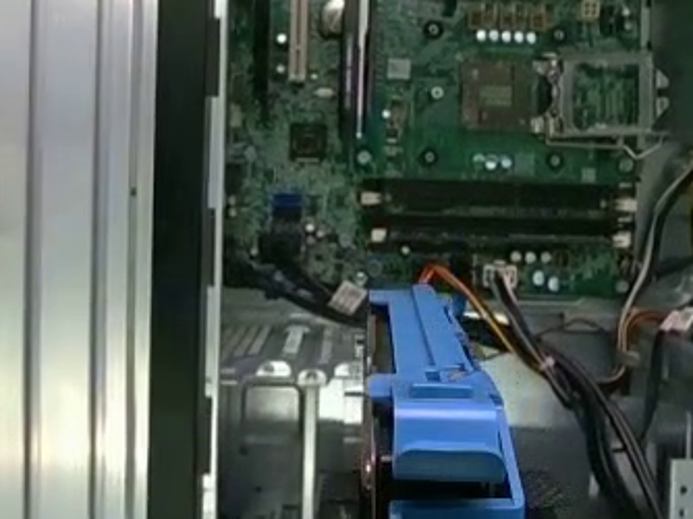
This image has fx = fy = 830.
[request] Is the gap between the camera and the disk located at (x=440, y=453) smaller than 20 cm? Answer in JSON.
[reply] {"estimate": true}
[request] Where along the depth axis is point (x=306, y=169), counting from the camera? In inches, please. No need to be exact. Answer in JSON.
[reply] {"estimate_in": 19}
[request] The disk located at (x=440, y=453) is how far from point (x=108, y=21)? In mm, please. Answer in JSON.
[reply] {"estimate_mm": 432}
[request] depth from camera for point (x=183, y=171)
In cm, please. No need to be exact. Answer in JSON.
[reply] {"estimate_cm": 33}
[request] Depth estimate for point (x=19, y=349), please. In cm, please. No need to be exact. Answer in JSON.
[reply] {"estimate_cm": 51}
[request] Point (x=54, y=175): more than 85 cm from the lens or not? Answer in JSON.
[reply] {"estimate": false}
